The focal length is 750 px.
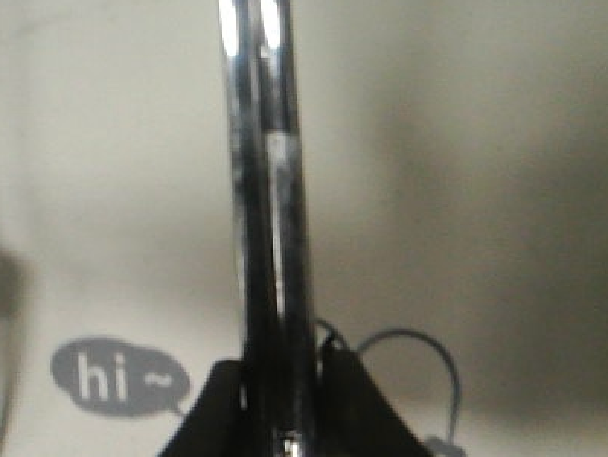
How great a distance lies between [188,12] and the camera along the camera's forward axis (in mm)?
155

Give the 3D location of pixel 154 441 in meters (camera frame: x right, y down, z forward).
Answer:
(-0.034, 0.049, 0.173)

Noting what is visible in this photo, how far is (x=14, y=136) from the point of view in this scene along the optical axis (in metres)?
0.163

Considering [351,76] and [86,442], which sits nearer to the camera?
[351,76]

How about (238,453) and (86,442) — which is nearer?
(238,453)

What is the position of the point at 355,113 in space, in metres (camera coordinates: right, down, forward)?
(0.011, -0.024, 0.155)

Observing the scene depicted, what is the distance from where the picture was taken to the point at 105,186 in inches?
6.43

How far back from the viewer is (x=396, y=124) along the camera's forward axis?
155 millimetres

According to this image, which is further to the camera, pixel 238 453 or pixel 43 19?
pixel 43 19

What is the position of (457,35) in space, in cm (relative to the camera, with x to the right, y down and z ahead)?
(3.1, -3.8, 15.0)

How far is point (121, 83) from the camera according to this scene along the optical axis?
0.159 metres

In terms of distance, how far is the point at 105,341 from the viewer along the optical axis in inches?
6.70

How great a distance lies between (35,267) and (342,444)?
0.104 meters

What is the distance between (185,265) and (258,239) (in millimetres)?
65

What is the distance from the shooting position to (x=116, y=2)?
156 mm

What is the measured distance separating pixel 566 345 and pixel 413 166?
48 millimetres

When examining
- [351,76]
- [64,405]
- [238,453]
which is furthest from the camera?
[64,405]

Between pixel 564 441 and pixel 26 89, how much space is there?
137mm

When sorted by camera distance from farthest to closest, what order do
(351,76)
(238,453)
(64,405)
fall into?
(64,405) > (351,76) > (238,453)

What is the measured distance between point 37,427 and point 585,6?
150 millimetres

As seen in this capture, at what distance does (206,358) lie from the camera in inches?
6.63

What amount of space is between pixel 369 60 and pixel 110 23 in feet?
0.181

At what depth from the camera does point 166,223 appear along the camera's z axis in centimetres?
16.3
